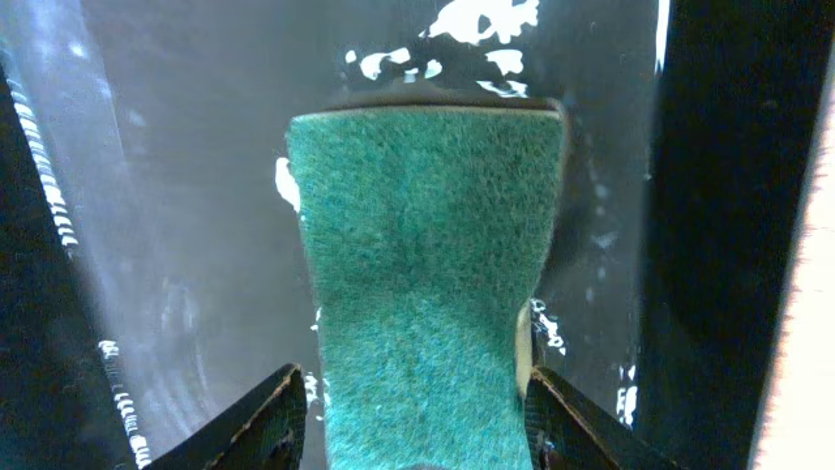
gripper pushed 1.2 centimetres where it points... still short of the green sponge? Yep
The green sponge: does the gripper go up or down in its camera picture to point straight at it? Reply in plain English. Up, in the camera frame.
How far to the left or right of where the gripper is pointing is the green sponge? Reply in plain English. Best guess: 0.3 centimetres right.
